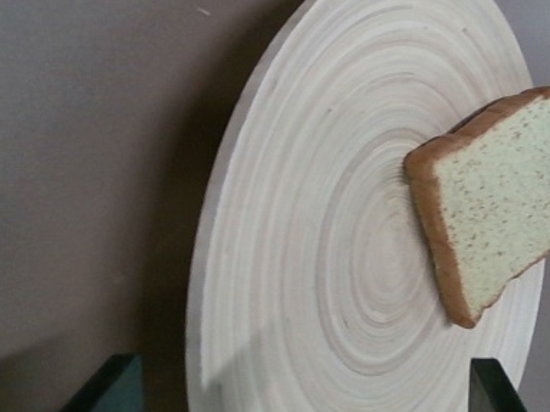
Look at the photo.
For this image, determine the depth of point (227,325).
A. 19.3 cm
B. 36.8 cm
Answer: A. 19.3 cm
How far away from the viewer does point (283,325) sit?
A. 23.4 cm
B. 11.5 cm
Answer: A. 23.4 cm
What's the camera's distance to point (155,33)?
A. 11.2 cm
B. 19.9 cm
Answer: B. 19.9 cm
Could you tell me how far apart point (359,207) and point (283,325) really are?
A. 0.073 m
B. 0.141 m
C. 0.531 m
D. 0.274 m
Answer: A. 0.073 m
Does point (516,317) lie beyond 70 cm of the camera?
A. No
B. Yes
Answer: A. No
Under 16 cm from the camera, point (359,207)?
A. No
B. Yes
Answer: A. No
